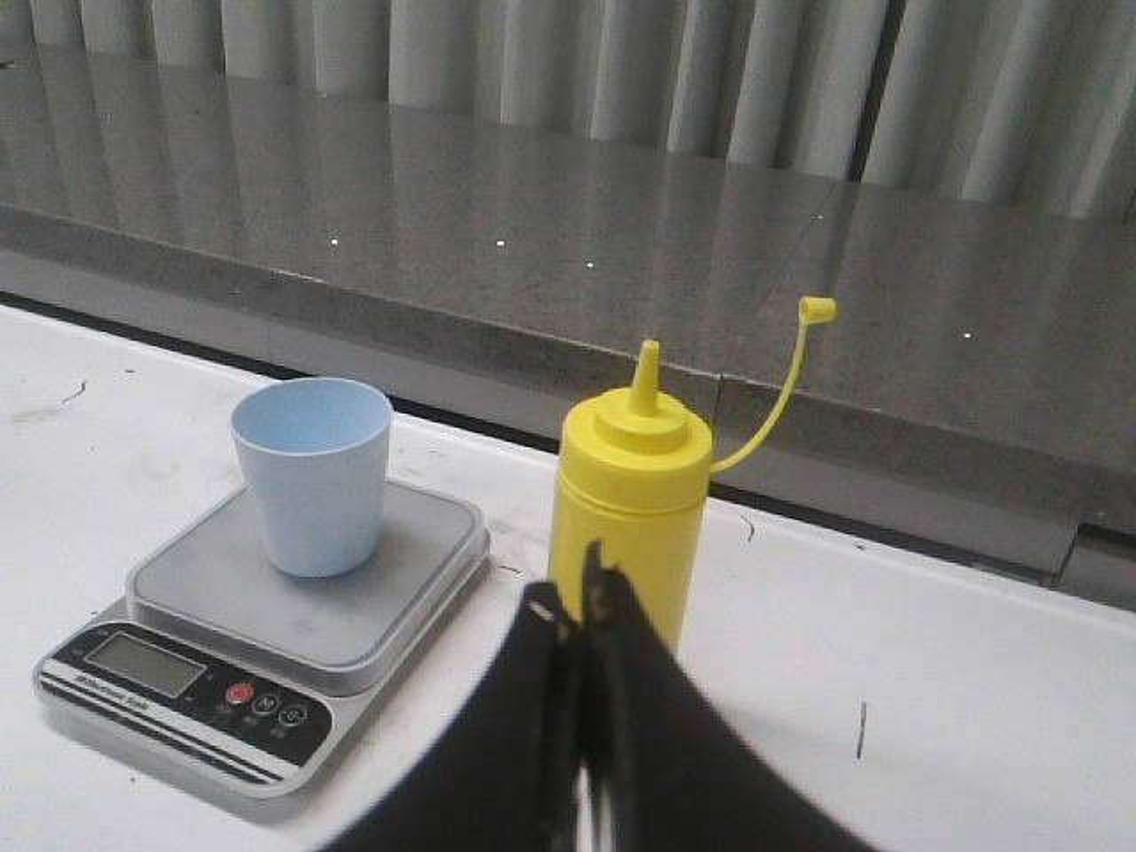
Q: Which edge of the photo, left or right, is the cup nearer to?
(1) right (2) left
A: (2)
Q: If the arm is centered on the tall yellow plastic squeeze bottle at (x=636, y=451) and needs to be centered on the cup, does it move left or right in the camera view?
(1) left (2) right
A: (1)
